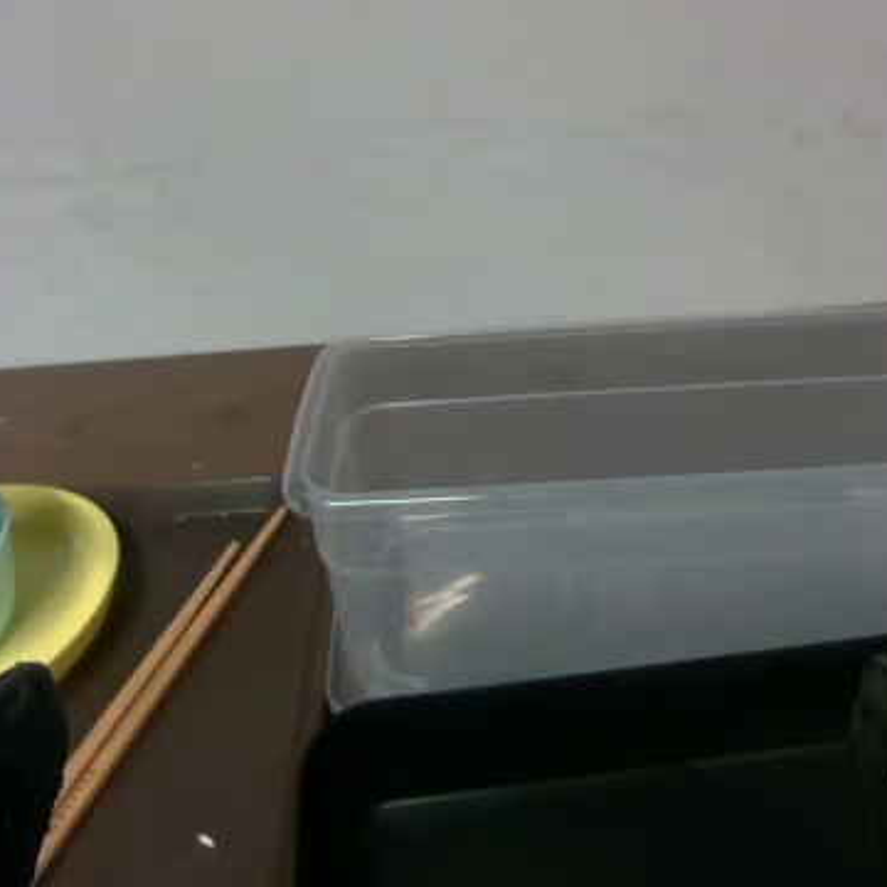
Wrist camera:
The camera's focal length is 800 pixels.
Distance from the fingertips to the black tray at pixel (659, 774): 0.202m.
The separation between the fingertips and the brown serving tray at pixel (188, 824) measures 0.213m.
The estimated depth of the yellow plate at pixel (62, 530) from the camera is 0.396m.
The arm's lateral step to align the jaws with the yellow plate at pixel (62, 530) is 0.190m left.
